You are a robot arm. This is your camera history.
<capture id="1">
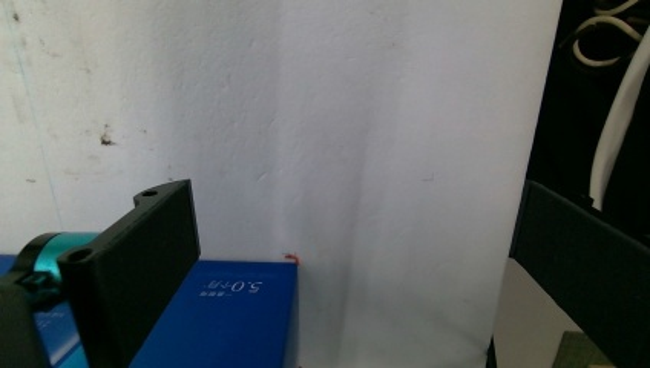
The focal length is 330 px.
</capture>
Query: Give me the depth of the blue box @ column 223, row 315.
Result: about 174 mm
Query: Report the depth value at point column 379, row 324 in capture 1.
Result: about 241 mm
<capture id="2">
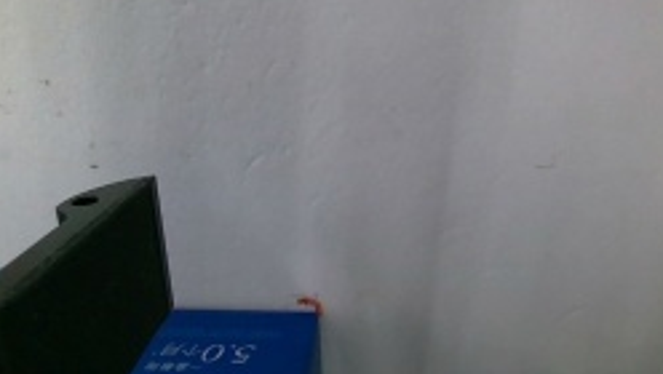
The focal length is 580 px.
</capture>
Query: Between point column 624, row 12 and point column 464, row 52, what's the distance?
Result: about 55 mm
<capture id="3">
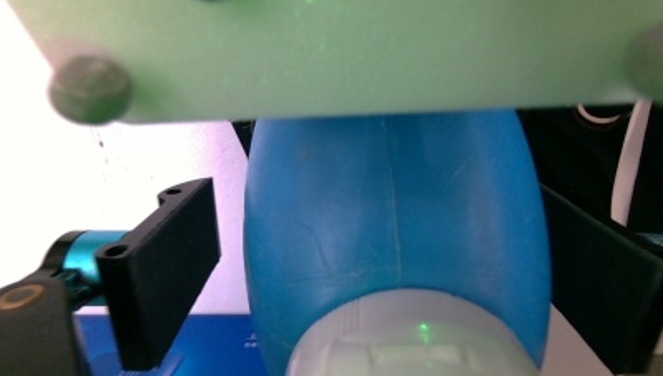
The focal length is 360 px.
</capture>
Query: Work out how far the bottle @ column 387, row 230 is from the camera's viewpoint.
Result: about 58 mm
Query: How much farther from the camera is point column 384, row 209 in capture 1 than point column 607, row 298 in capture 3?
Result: 143 mm
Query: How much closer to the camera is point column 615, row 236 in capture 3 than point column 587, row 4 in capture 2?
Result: 113 mm
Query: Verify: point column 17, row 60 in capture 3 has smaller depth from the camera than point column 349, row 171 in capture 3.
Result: no
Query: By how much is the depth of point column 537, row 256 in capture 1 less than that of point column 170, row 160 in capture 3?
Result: 174 mm
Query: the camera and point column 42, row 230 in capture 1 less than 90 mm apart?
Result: no
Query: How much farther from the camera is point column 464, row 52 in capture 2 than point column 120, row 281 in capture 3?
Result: 124 mm
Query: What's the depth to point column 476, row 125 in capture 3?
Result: about 61 mm
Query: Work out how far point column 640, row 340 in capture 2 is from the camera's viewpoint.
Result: about 221 mm
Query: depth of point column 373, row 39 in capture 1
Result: about 184 mm
